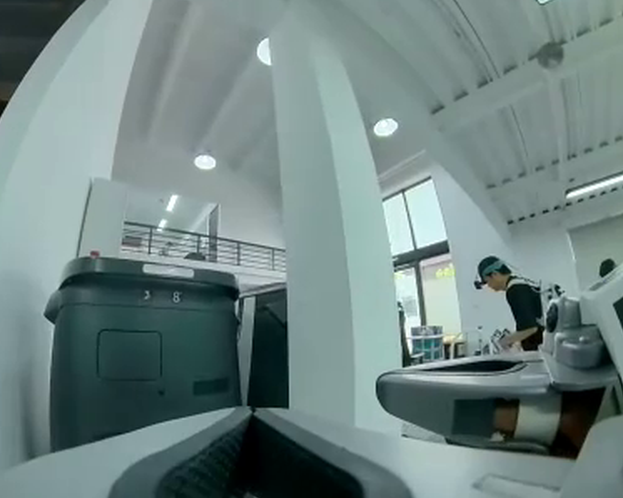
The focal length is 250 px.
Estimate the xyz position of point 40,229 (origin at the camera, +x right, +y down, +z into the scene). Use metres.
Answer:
(-0.843, -0.102, 0.523)

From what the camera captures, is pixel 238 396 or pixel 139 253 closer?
pixel 238 396

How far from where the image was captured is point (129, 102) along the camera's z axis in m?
3.915

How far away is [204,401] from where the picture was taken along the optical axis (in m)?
0.543

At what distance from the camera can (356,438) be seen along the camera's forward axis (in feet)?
0.228

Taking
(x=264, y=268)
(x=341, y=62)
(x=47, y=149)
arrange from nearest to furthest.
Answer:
1. (x=47, y=149)
2. (x=341, y=62)
3. (x=264, y=268)

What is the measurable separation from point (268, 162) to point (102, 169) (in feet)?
16.279

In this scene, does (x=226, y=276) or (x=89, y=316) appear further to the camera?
(x=226, y=276)

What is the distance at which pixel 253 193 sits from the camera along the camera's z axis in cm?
670.0

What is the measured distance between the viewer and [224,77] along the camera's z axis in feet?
14.037

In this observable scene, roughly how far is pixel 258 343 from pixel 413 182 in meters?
6.311

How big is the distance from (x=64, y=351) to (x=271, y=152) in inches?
248.85

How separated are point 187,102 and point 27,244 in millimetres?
5299

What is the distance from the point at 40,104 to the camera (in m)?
0.378

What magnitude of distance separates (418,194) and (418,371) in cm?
679.9

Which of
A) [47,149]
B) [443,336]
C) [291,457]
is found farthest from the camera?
[443,336]

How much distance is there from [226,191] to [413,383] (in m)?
6.613

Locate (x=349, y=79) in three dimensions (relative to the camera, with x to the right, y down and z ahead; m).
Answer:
(0.273, -1.037, 1.480)

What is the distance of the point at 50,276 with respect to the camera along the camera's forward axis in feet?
2.133

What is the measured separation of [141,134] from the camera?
4.566 m

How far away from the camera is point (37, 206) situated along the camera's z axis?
478 mm

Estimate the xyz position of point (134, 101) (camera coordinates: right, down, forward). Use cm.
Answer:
(-325.7, -311.1, 393.6)

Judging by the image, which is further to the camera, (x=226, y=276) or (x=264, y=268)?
(x=264, y=268)
